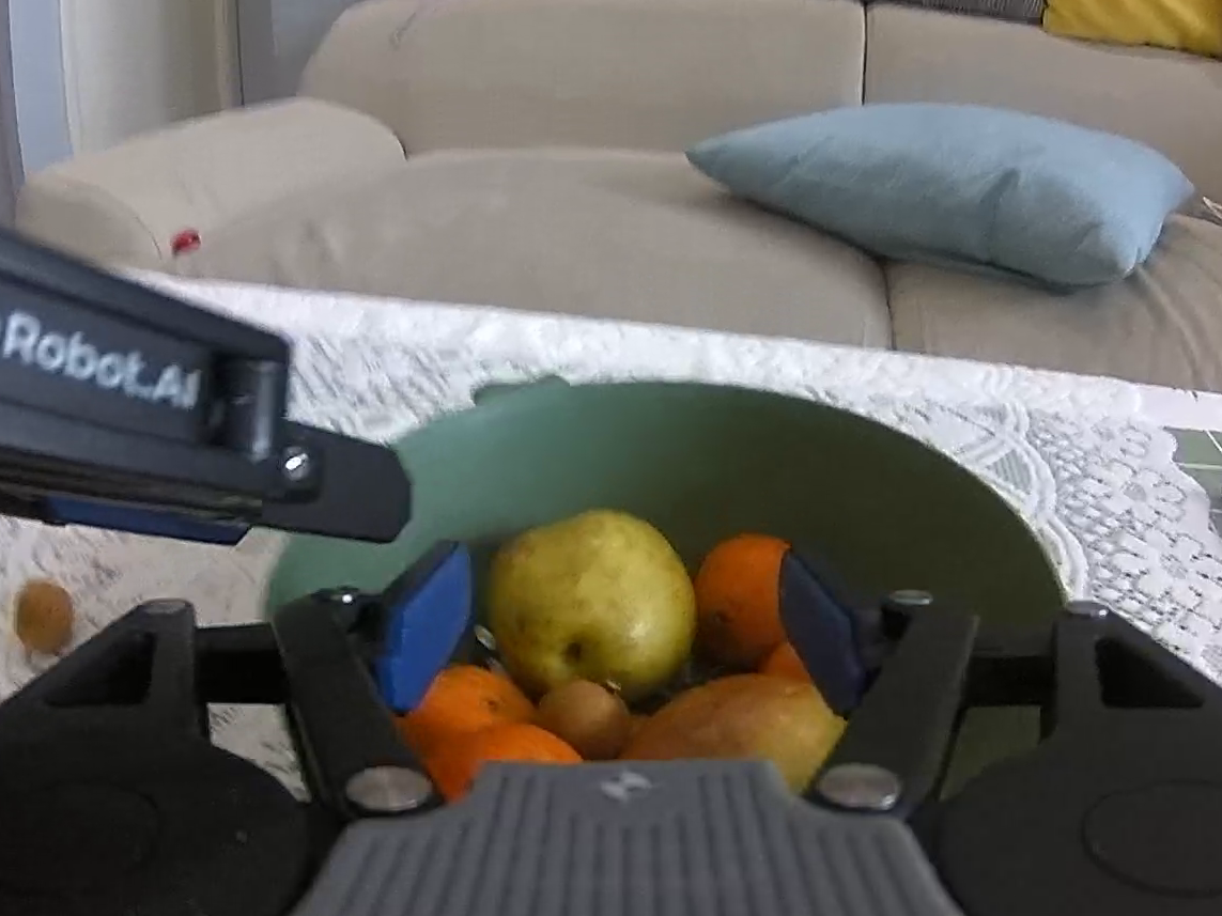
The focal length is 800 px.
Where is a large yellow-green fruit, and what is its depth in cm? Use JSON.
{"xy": [587, 594], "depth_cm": 21.3}
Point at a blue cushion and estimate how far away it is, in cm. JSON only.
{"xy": [1045, 199], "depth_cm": 57.7}
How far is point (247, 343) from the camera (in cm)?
8.3
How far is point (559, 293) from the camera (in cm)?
60.9
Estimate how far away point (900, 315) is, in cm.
63.7
